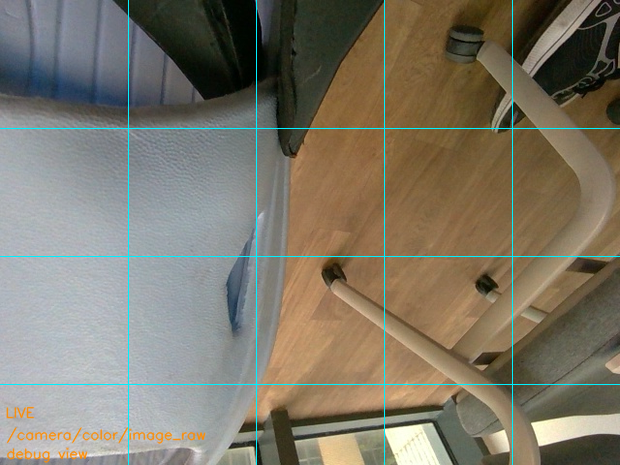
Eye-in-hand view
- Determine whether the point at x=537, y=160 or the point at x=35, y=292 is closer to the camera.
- The point at x=35, y=292.
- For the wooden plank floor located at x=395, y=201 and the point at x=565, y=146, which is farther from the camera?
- The wooden plank floor located at x=395, y=201.
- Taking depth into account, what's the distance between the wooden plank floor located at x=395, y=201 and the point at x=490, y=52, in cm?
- 32.0 centimetres.
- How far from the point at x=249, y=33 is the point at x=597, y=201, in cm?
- 49.6 centimetres.
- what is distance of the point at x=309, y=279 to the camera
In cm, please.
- 85.1 centimetres.
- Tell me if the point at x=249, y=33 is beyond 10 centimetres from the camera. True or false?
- False.
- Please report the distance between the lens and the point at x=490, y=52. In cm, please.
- 55.1 centimetres.
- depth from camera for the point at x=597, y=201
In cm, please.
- 43.4 centimetres.
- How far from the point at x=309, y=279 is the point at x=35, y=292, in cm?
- 79.5 centimetres.
